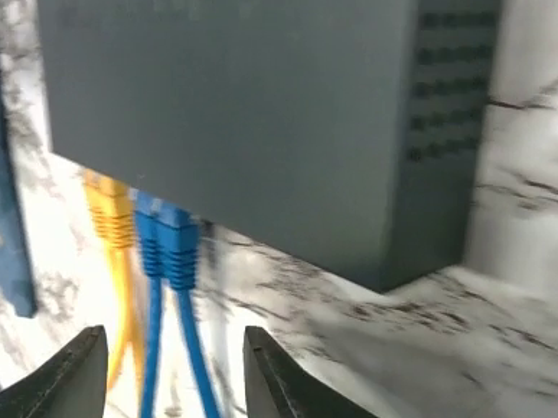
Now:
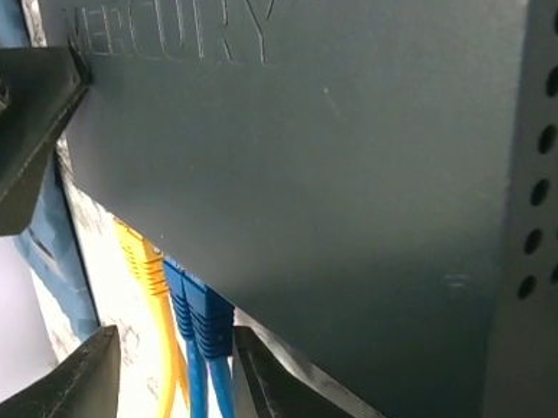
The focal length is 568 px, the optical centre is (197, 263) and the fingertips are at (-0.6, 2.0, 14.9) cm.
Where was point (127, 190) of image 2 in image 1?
[110, 136]
